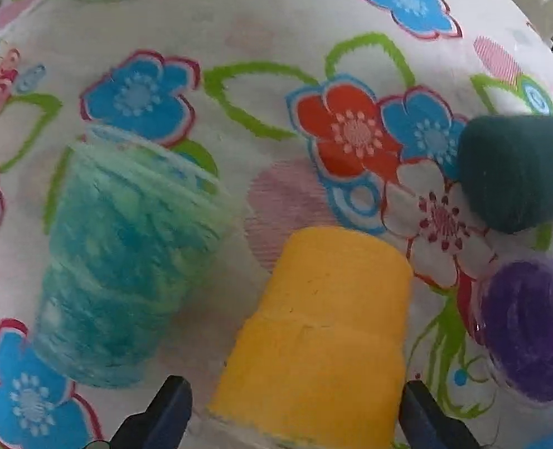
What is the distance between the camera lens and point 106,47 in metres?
0.194

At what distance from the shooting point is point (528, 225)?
0.141 meters

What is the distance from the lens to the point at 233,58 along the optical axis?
19.2cm

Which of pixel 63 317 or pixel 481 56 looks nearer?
pixel 63 317

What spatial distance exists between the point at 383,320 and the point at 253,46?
7.05 inches

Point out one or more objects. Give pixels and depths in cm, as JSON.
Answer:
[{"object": "purple cup", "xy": [535, 331], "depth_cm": 12.2}, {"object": "dark teal cup", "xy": [529, 176], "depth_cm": 12.8}, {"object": "teal glitter cup", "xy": [122, 269], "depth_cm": 9.4}, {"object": "flowered tablecloth", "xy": [267, 42], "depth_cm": 19.8}, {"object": "orange cup", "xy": [318, 342], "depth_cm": 9.2}]

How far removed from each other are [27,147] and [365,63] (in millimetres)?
217

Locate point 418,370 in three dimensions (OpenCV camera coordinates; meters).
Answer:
(0.070, 0.069, 0.147)

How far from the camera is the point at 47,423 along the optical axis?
127 millimetres

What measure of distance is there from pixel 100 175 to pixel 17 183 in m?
0.126

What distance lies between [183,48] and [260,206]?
0.398ft

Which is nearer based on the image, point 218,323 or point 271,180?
point 218,323

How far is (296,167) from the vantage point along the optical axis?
0.172 metres

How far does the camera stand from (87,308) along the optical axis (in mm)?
93

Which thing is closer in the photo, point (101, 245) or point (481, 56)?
point (101, 245)

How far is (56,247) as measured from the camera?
9.6 centimetres

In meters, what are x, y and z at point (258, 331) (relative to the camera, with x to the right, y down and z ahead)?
(-0.006, 0.033, 0.102)

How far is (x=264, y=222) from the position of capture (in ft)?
0.534
